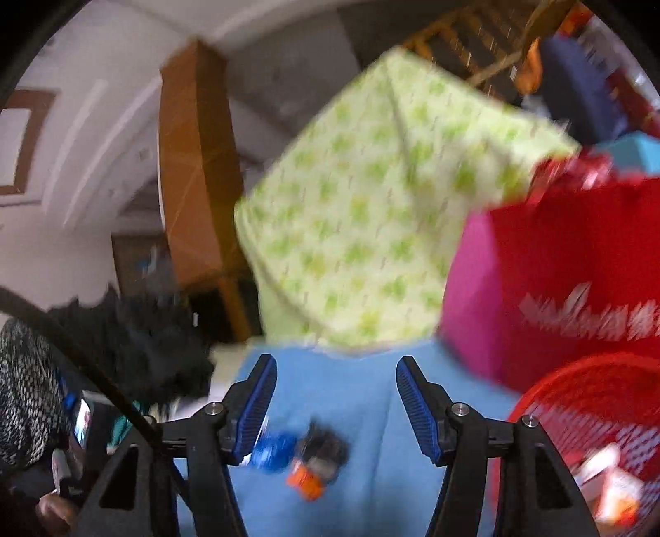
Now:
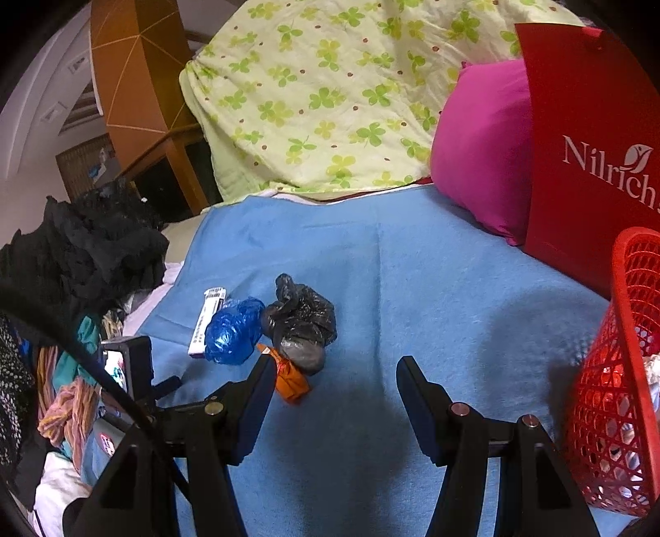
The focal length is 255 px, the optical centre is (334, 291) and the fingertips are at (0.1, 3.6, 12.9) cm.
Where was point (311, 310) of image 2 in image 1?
[332, 443]
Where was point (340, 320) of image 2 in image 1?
[352, 452]
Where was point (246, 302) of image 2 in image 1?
[285, 432]
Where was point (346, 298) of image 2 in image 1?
[359, 437]
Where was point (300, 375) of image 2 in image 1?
[318, 483]
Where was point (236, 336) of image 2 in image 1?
[274, 454]
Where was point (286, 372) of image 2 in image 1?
[308, 480]
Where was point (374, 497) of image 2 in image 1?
out of view
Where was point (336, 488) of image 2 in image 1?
out of view
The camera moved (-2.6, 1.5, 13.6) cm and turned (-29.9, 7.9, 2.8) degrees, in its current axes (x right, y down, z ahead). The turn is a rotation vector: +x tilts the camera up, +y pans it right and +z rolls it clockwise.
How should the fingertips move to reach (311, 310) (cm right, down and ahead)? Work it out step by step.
Same point in image 1: (332, 443)
Lens distortion: too large to triangulate
Depth by eye ≈ 27.7 cm
Right of the camera = (x − centre x) × depth ÷ focal length = (311 − 334) × 27.7 ÷ 255 = -2.5 cm
Down from the camera = (y − centre y) × depth ÷ focal length = (310 − 291) × 27.7 ÷ 255 = 2.1 cm
From the fingertips = (right, down, depth) − fingertips = (-2.5, 2.1, 27.7) − (0.1, 3.6, 12.9) = (-2.6, -1.5, 14.8) cm
Between the fingers? no
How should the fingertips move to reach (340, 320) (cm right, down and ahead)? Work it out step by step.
Same point in image 1: (352, 452)
Lens distortion: too large to triangulate
Depth by eye ≈ 30.2 cm
Right of the camera = (x − centre x) × depth ÷ focal length = (340 − 334) × 30.2 ÷ 255 = 0.7 cm
Down from the camera = (y − centre y) × depth ÷ focal length = (320 − 291) × 30.2 ÷ 255 = 3.4 cm
From the fingertips = (right, down, depth) − fingertips = (0.7, 3.4, 30.2) − (0.1, 3.6, 12.9) = (0.6, -0.2, 17.3) cm
Between the fingers? no
